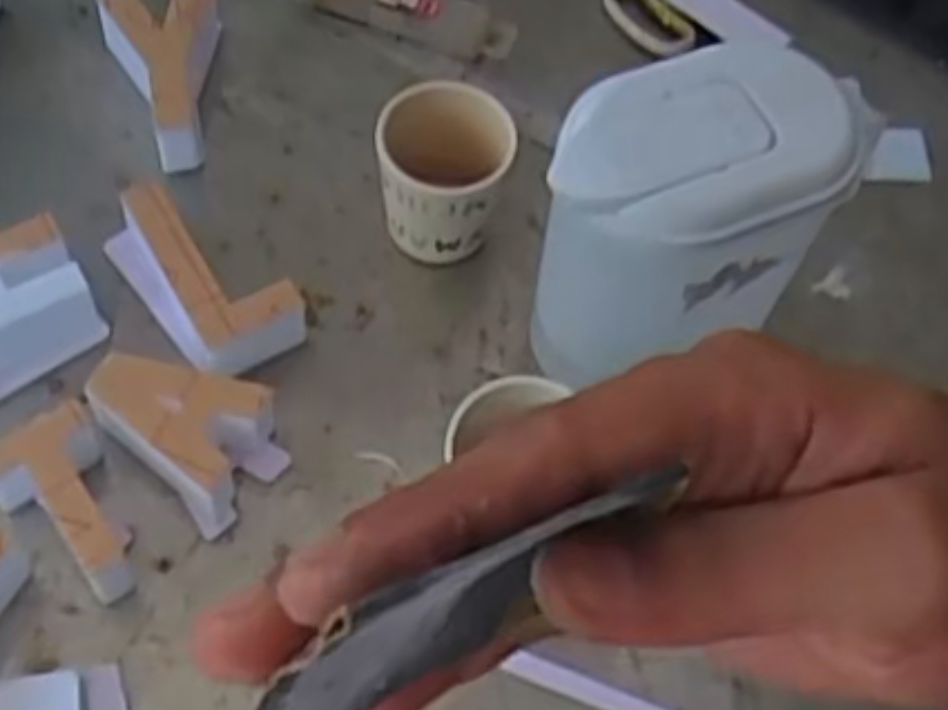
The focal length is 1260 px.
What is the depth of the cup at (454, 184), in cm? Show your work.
Edge pixels: (442, 80), (442, 267)
Real span ≈ 10.5 cm
Span in pixels = 267 - 80 = 187 px
Depth = focal length × real span / span in pixels = 1260 × 10.5 / 187 = 70.7 cm
